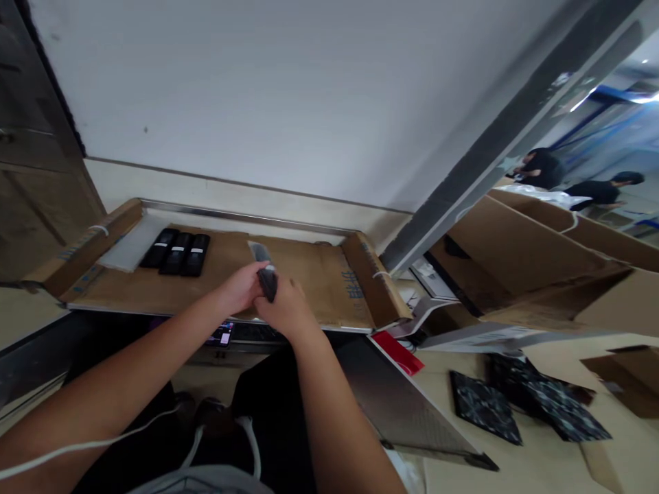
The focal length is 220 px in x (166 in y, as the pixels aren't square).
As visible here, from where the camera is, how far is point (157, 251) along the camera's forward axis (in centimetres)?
41.5

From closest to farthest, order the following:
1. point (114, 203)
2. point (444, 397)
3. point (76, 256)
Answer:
point (76, 256) → point (114, 203) → point (444, 397)

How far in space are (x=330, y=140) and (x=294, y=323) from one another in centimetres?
47.3

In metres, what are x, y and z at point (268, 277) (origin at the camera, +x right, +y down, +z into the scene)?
(-0.114, 0.077, 0.395)

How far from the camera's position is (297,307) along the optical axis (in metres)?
0.316

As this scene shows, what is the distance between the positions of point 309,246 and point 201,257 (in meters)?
0.311

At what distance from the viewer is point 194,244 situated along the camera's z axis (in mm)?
474

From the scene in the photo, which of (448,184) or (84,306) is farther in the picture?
(448,184)

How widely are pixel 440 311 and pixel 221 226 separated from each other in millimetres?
1425

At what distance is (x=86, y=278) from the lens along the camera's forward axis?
29.9cm

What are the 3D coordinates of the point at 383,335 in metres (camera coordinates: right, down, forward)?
(0.201, 0.464, 0.960)

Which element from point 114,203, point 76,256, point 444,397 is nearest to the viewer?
point 76,256

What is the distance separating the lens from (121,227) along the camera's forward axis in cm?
37.7

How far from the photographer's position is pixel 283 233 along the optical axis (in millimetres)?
656

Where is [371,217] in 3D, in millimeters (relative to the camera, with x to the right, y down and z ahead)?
(111, -111, 668)

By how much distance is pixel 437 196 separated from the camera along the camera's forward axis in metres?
0.515

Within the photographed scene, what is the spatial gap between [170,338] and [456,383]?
148.5 centimetres

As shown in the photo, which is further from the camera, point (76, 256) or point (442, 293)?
point (442, 293)

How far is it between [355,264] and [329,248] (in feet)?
0.327

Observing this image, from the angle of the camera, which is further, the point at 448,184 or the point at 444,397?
the point at 444,397

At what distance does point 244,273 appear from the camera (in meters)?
0.323

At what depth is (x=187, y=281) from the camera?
1.335 feet

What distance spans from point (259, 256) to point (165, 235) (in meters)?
0.277
